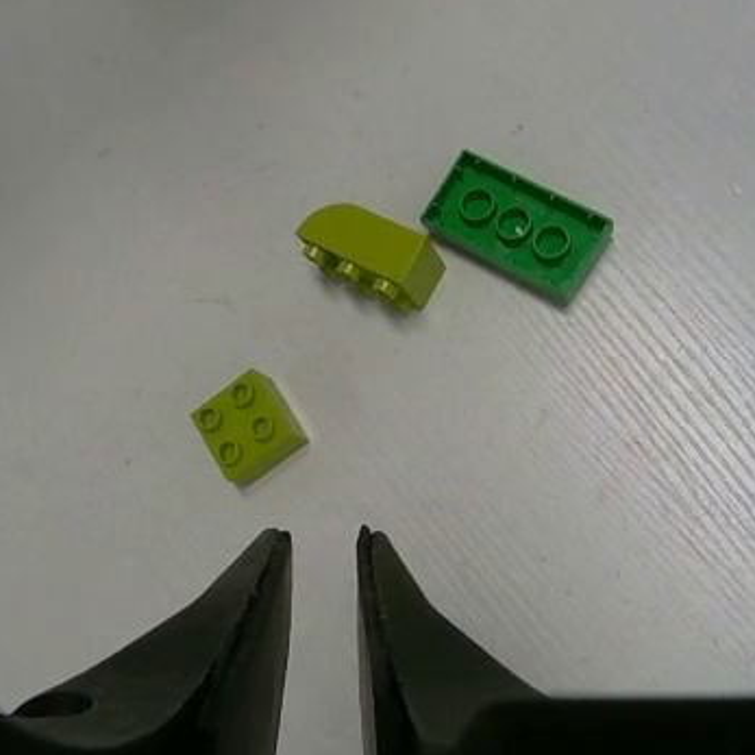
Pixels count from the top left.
**Question:** Determine the axial distance between the fingertips and the yellow-green lego located at x=390, y=260. (in inches) Tell me briefly.
**Answer:** 6.4 inches or so.

**Question:** How far does the hand have to reach forward to get level with the green lego located at x=536, y=236? (in inches) Tell me briefly.
**Answer:** Approximately 6.9 inches.

**Question:** What lateral correction lines the TCP up with the green lego located at x=536, y=236? (in inches) Reply in plain English.
**Answer:** 2.7 inches to the right to line up with the green lego located at x=536, y=236.

**Question:** To get my fingers lined up with the yellow-green lego located at x=390, y=260, which way and how far do I move sideways? (in inches) Tell me briefly.
**Answer:** Estimate: 0.6 inches to the right.

